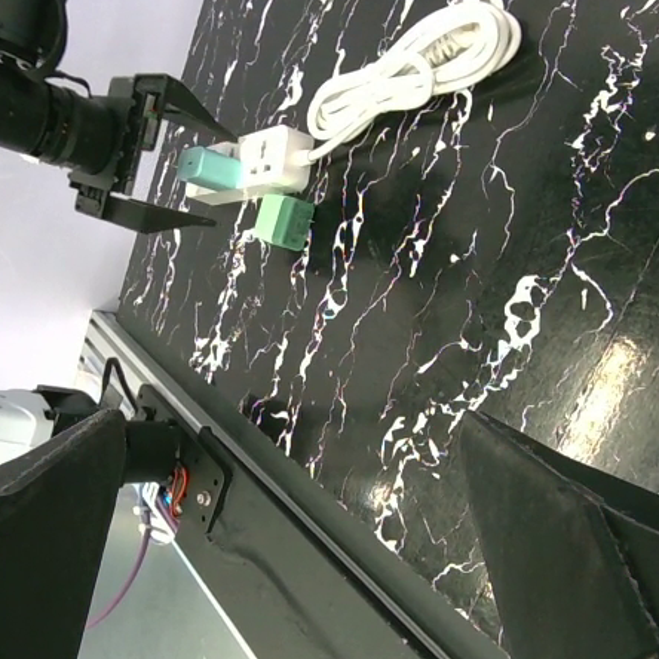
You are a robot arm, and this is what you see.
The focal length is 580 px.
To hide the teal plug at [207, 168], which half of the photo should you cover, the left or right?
left
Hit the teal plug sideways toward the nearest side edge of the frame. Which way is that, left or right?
left
